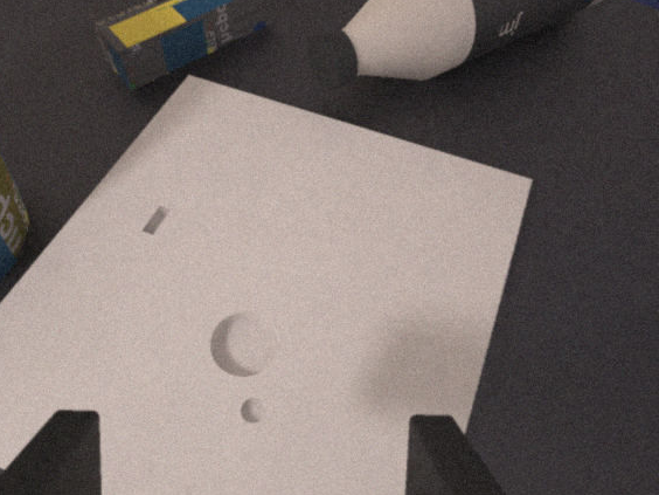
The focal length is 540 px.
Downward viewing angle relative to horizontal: 57°
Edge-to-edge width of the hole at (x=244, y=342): 2.9 cm
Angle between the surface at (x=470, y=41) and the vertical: 5°
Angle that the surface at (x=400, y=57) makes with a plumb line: 5°
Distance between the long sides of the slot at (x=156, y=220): 0.6 cm
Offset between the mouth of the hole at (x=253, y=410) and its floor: 0.4 cm
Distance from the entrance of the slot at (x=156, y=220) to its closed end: 0.6 cm
